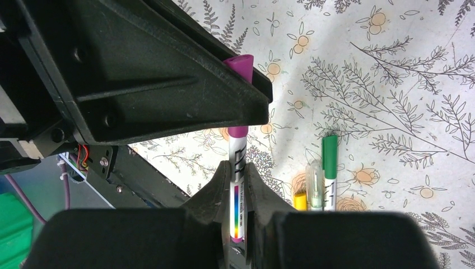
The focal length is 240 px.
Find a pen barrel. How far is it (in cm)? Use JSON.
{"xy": [330, 182], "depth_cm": 22.7}
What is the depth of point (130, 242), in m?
0.03
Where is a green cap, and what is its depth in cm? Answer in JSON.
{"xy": [330, 140], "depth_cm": 21.9}
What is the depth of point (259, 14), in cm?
23.4
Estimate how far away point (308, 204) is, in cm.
24.4
